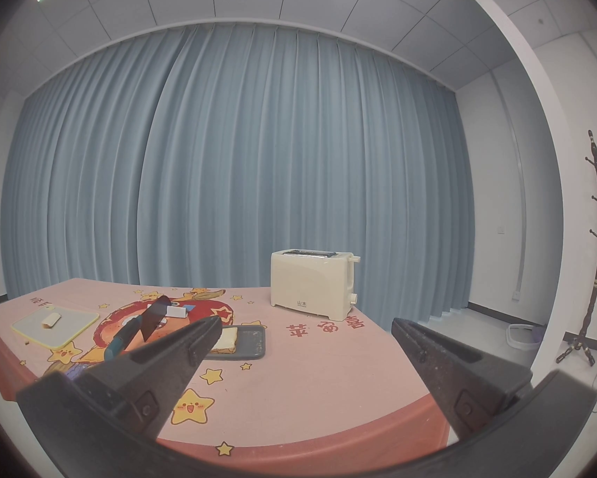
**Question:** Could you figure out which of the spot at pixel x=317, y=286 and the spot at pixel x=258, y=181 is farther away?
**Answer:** the spot at pixel x=258, y=181

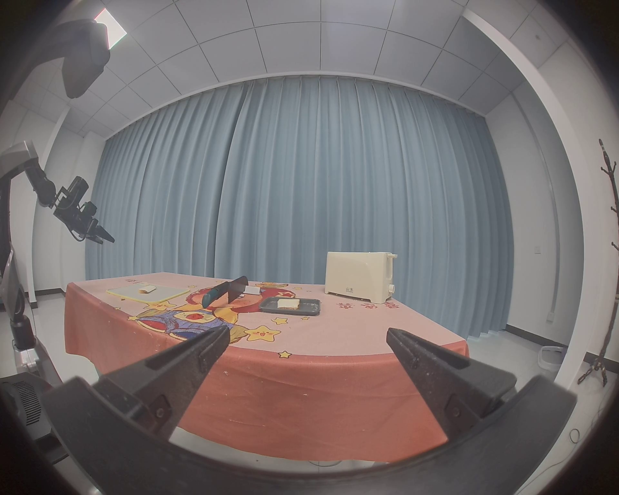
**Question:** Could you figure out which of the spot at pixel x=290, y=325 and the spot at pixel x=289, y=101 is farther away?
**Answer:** the spot at pixel x=289, y=101

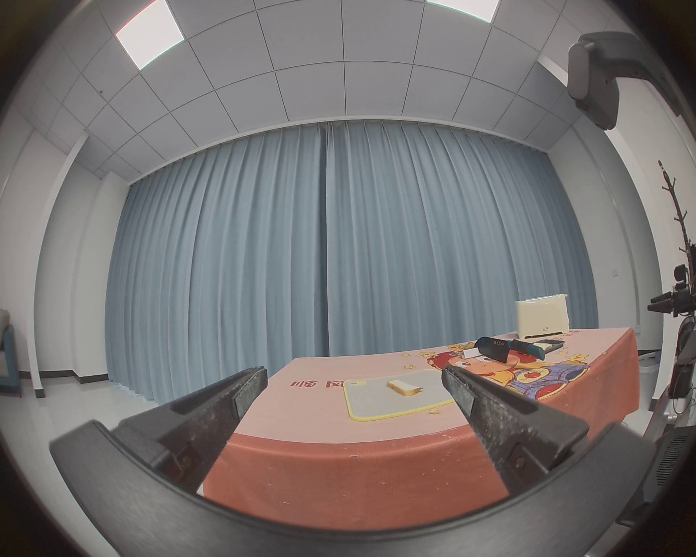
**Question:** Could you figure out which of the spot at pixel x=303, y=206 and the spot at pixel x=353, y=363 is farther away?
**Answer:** the spot at pixel x=303, y=206

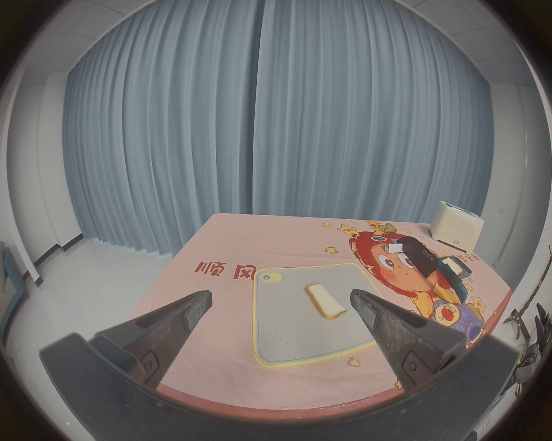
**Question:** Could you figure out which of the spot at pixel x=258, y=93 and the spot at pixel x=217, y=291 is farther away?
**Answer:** the spot at pixel x=258, y=93

